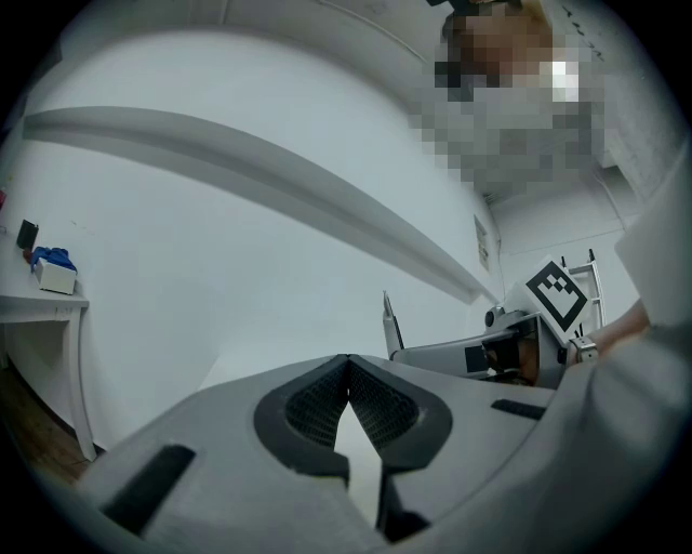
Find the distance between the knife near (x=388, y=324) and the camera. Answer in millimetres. Around 165 millimetres.
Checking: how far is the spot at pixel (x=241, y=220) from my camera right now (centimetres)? The spot at pixel (x=241, y=220) sits about 53.2 centimetres away.
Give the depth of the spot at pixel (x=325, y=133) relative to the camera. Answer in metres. The spot at pixel (x=325, y=133) sits about 0.582 metres away.
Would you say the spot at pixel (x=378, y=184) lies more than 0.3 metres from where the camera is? Yes.
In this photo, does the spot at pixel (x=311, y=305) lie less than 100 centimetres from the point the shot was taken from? Yes.
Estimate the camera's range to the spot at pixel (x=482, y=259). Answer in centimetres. I'd say 138.4 centimetres.
